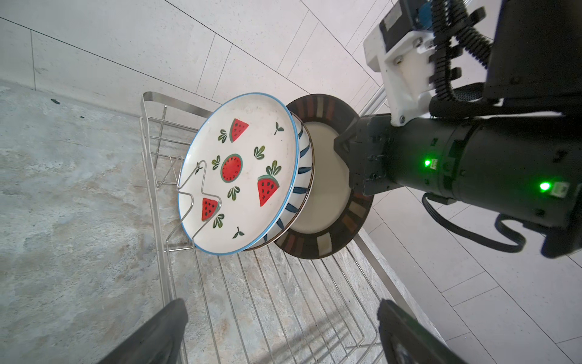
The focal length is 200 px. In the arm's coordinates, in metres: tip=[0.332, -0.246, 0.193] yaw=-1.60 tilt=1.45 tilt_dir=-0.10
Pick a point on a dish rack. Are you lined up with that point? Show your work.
Dish rack: pixel (275, 307)
Where the gripper would land if it went straight down: below the picture
Error right in the picture ≈ 0.109 m
Error up in the picture ≈ 0.112 m
Picture right, in the arm's axes = (cos(yaw), sin(yaw)) = (cos(-1.60), sin(-1.60)) = (-0.029, -1.000)
Picture up, in the arm's axes = (-sin(yaw), cos(yaw)) = (1.000, -0.029)
Move = error right * picture right + error up * picture up = 0.109 * (-0.029, -1.000) + 0.112 * (1.000, -0.029) = (0.109, -0.112) m
Goal = tip + move = (0.332, -0.246) + (0.109, -0.112) = (0.441, -0.358) m
Length of the move = sqrt(0.109^2 + (-0.112)^2) = 0.156 m
Lined up (within 0.02 m)? 0.156 >= 0.02, so no
